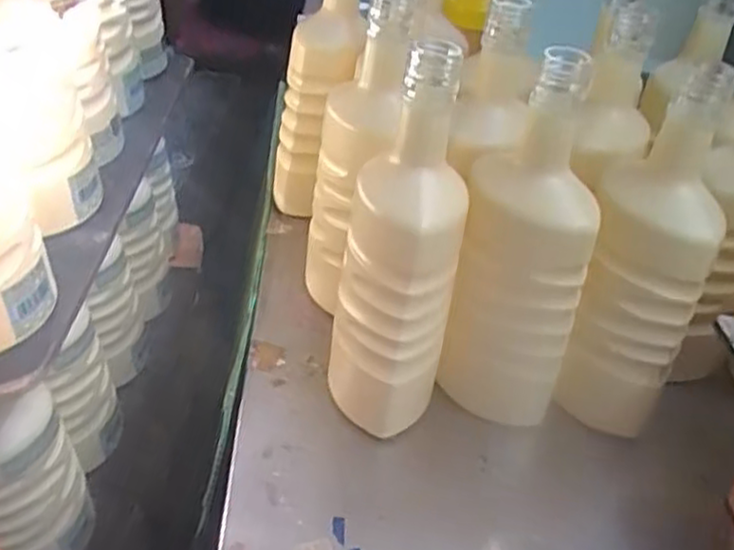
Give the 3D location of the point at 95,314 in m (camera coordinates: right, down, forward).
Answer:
(-0.269, 0.039, 0.717)

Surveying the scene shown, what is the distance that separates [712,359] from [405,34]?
0.345 metres

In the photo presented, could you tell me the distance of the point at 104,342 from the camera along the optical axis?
0.745 m

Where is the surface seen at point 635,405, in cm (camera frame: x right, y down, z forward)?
(18.7, 9.1, 50.4)

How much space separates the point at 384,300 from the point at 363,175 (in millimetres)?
78

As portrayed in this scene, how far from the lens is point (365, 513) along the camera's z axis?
450 millimetres

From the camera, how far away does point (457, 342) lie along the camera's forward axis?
50.3cm

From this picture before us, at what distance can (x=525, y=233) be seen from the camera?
426 mm

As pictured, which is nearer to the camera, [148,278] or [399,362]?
[399,362]

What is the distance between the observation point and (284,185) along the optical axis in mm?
672

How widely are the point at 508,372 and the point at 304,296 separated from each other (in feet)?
0.614

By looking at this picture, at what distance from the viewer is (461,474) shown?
0.485 metres

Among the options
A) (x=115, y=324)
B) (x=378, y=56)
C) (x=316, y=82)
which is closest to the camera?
(x=378, y=56)

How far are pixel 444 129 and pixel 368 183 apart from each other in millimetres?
55

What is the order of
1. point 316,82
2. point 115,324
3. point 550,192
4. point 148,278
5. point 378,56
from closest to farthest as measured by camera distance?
point 550,192
point 378,56
point 316,82
point 115,324
point 148,278

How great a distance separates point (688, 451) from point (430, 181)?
0.921ft

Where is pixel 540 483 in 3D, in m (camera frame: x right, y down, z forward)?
(0.115, 0.139, 0.483)

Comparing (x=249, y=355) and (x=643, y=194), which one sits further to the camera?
(x=249, y=355)

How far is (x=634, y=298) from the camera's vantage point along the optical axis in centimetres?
45.8

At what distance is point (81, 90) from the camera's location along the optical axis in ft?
2.018

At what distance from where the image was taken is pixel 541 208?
0.426 m

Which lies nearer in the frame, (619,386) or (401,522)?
(401,522)

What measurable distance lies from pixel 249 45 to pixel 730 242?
111.2cm
